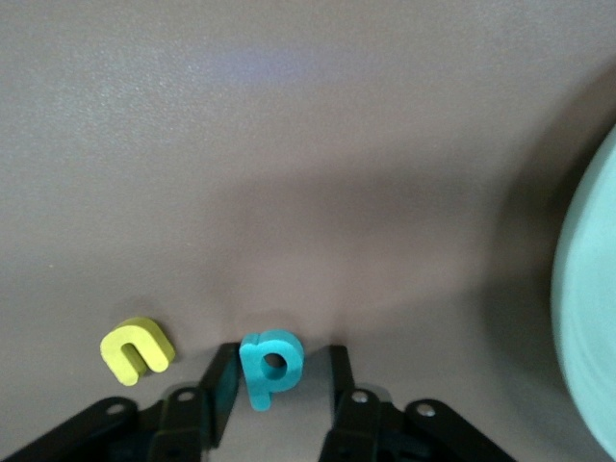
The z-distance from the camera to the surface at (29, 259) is 14.6 centimetres.
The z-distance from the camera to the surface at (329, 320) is 15.1 centimetres.
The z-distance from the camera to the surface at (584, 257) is 13.3 centimetres.
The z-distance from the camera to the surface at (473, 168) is 13.7 centimetres.
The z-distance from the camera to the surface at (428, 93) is 13.2 centimetres.
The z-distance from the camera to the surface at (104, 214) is 14.2 centimetres.
